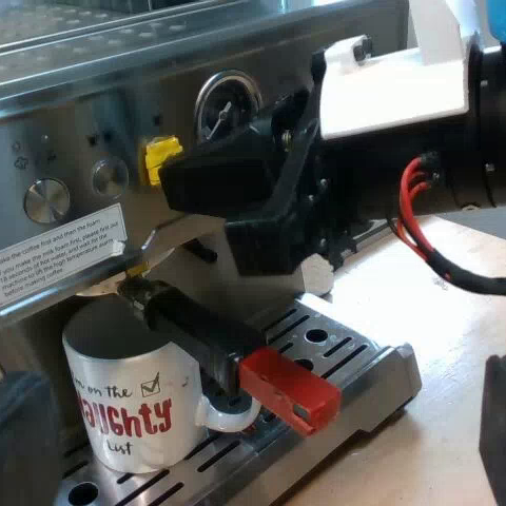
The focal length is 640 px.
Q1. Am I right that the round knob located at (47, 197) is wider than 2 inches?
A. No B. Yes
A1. A

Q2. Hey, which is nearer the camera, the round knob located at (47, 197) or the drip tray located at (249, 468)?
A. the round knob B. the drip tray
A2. A

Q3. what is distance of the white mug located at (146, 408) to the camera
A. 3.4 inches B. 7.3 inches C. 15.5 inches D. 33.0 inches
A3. C

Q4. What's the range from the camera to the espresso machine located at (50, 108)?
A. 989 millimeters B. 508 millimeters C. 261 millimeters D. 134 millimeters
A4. C

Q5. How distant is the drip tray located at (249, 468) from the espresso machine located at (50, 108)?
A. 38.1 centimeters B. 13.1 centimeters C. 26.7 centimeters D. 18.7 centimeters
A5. C

